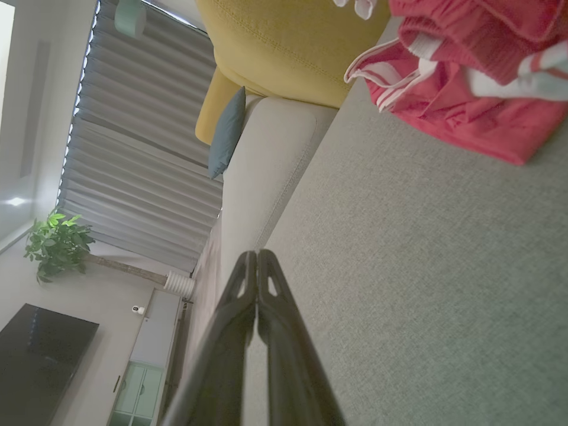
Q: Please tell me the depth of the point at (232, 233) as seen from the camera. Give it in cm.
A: 83.0 centimeters
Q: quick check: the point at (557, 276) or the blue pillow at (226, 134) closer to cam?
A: the point at (557, 276)
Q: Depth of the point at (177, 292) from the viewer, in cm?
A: 337.6 centimeters
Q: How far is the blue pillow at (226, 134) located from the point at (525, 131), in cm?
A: 167.2 centimeters
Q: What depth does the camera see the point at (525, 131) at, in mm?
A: 155 millimeters
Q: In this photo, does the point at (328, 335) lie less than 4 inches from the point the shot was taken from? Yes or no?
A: no
